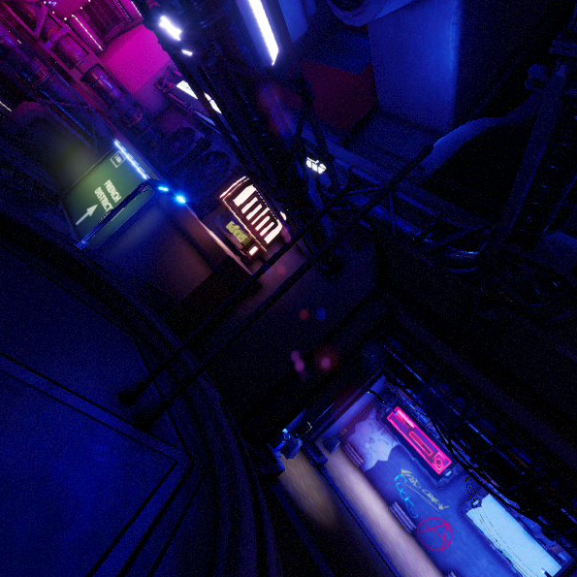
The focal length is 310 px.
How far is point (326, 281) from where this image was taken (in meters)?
15.1

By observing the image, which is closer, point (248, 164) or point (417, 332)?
point (248, 164)

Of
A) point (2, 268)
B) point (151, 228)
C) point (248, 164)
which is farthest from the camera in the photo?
point (151, 228)

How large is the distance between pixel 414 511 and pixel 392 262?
85.5 feet

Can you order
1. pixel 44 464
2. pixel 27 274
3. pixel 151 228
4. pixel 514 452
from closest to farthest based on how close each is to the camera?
1. pixel 44 464
2. pixel 27 274
3. pixel 514 452
4. pixel 151 228

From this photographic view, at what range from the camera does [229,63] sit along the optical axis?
260 inches

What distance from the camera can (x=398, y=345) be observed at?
16602 mm

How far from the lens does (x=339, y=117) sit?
2855cm

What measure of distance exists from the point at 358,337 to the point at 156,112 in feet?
91.5

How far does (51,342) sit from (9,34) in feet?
85.0

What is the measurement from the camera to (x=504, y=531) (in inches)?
924

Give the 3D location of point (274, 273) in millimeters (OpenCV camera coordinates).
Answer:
(-711, -772, 16492)

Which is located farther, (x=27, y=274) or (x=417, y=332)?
(x=417, y=332)

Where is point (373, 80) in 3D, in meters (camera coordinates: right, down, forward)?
(7.99, -19.48, 28.96)

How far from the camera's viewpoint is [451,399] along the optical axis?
14.6 m

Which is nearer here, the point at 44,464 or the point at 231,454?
the point at 44,464

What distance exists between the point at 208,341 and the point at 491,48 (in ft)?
84.5

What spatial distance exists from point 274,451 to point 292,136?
1505 centimetres

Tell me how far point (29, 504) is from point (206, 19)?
25.5 ft

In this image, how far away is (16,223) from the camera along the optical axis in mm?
2515

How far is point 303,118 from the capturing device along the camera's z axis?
27.9 ft

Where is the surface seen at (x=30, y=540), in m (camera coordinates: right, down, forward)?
(-0.94, 0.92, 1.14)

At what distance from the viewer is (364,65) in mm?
30723
